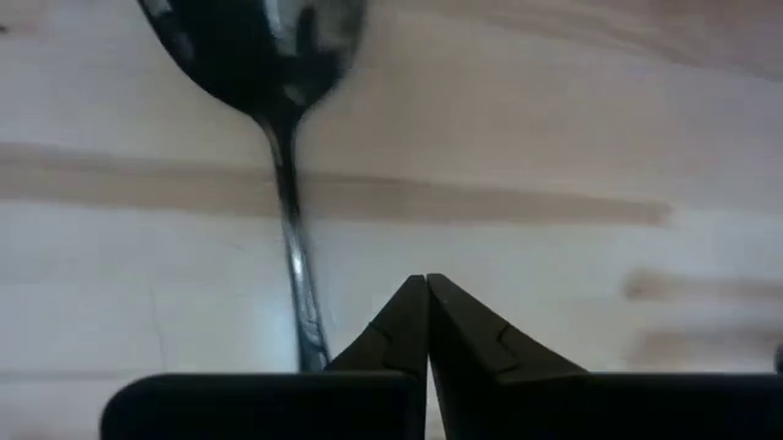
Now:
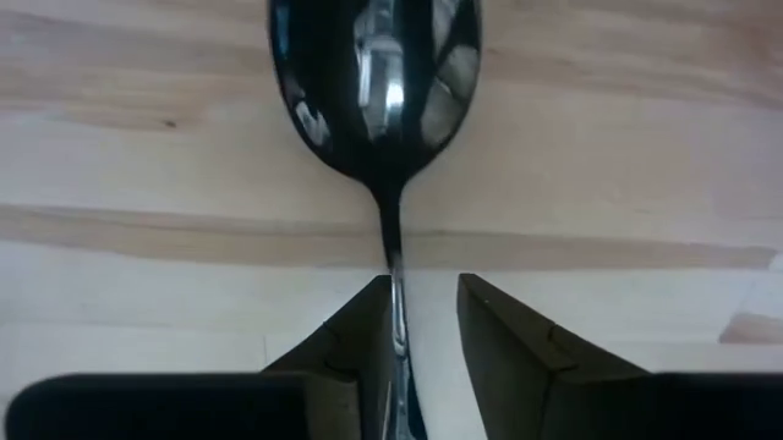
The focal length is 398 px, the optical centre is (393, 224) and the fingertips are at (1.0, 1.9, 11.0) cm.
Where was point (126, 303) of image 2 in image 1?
out of view
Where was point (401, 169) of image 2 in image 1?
[293, 103]
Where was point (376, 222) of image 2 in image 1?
[268, 165]
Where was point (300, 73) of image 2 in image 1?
out of view
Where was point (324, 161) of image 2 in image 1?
[203, 88]
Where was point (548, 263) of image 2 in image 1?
[454, 214]
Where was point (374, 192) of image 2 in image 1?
[265, 130]
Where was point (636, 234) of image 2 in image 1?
[542, 187]
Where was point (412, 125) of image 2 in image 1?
[303, 49]
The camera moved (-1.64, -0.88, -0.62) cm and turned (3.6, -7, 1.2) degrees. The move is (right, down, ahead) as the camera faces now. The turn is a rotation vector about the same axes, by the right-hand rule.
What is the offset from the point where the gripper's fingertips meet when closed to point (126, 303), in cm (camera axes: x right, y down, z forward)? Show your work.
In image 1: out of view, so can't triangulate
Depth ≈ 12.9 cm
Right of the camera ≈ -8.8 cm
Down from the camera ≈ 2.6 cm
Offset = (right, down, depth) − fingertips = (-8.8, 2.6, 12.9) − (1.0, 1.9, 11.0) = (-9.8, 0.7, 1.9) cm
Between the fingers? no
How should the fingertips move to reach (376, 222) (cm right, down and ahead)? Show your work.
In image 1: (268, 165)
Lens distortion: small
Without the rotation = (268, 165) rotated by (-3.6, 7, -1.2) degrees = (319, 194)
Disparity in x = 319 − 376 = -57 px
Pixels from centre = 319 − 393 = -74 px
Depth = (focal length × move right − pixels from centre × move ahead) / disparity = (398 × (-1.64) − (-74) × (-0.62)) / (-57) = (-652.72 − 45.88) / (-57) = -698.6 / (-57) = 12.3 cm
Right of the camera = (x − centre x) × depth / focal length = (376 − 393) × 12.3 / 398 = -0.5 cm
Down from the camera = (y − centre y) × depth / focal length = (222 − 224) × 12.3 / 398 = -0.1 cm
Offset = (right, down, depth) − fingertips = (-0.5, -0.1, 12.3) − (1.0, 1.9, 11.0) = (-1.5, -2.0, 1.3) cm
Between the fingers? no
